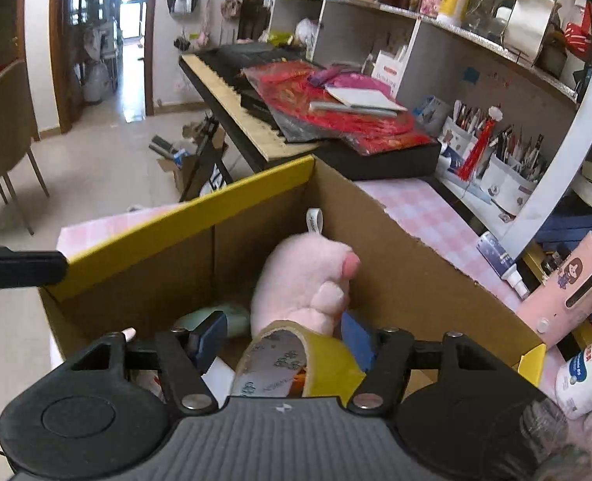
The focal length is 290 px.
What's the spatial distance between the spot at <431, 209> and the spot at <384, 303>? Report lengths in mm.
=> 271 mm
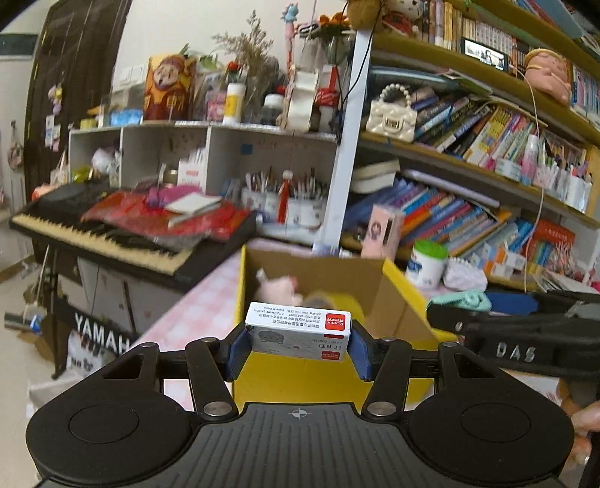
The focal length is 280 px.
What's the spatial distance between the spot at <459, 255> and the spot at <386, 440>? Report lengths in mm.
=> 836 mm
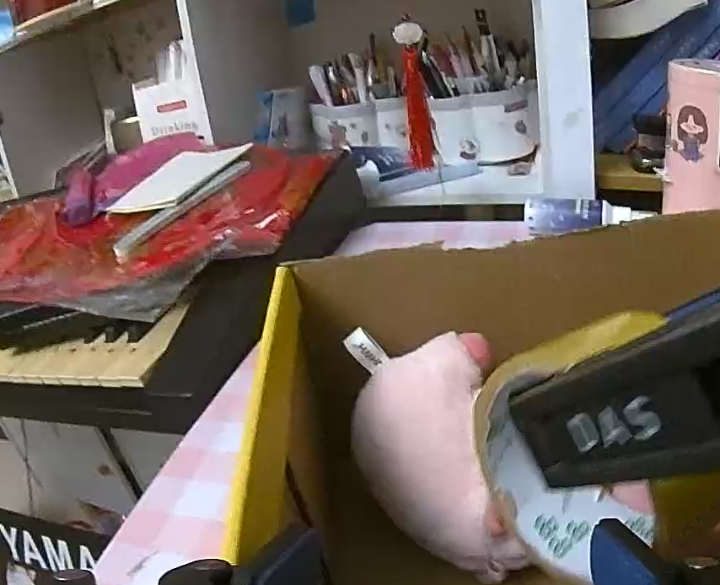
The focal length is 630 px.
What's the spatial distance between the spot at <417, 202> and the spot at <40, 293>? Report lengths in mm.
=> 393 mm
